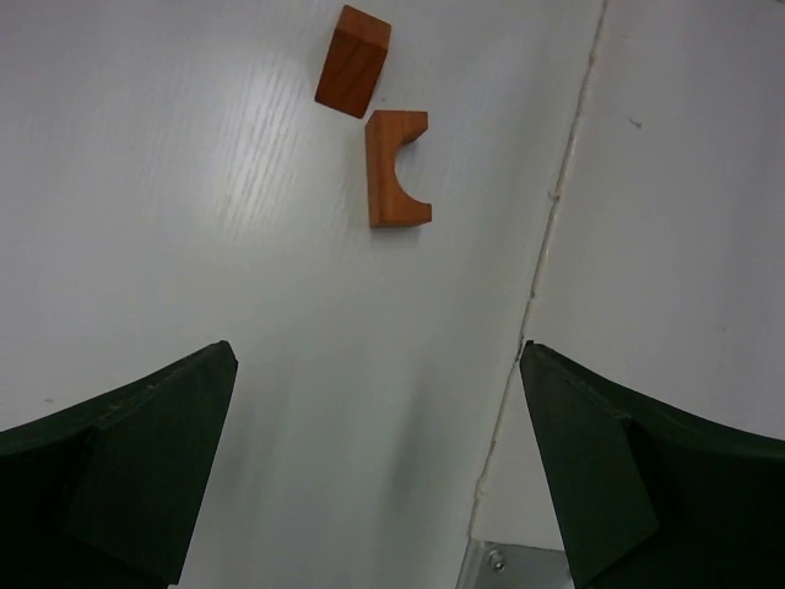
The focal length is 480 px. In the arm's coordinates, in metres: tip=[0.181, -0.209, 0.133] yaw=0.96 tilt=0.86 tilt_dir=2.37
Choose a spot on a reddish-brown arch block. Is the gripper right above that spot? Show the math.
Reddish-brown arch block: pixel (390, 129)
Where the gripper would land: (341, 321)
Error right in the picture ≈ 0.025 m
Error up in the picture ≈ 0.103 m
Picture right, in the arm's axes = (cos(yaw), sin(yaw)) = (cos(0.96), sin(0.96)) = (0.574, 0.819)
Picture up, in the arm's axes = (-sin(yaw), cos(yaw)) = (-0.819, 0.574)
Move = error right × picture right + error up × picture up = 0.025 × (0.574, 0.819) + 0.103 × (-0.819, 0.574) = (-0.070, 0.080) m
Target = tip + move = (0.181, -0.209) + (-0.070, 0.080) = (0.111, -0.129) m
Length of the move = √((-0.070)² + 0.080²) = 0.106 m
Lined up (within 0.02 m)? 0.106 ≥ 0.02, so no
